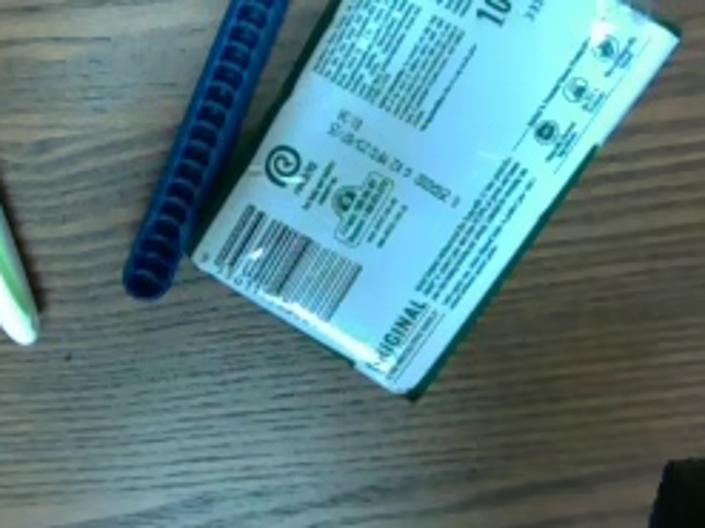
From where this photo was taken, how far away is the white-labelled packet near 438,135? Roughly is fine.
The camera is 17 cm from the white-labelled packet near 438,135.
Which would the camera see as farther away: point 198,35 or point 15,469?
Point 15,469, it's more distant.
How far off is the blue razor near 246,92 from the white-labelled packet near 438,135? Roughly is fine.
4 cm or so.
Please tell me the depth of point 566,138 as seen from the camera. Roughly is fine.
Point 566,138 sits about 18 cm away.
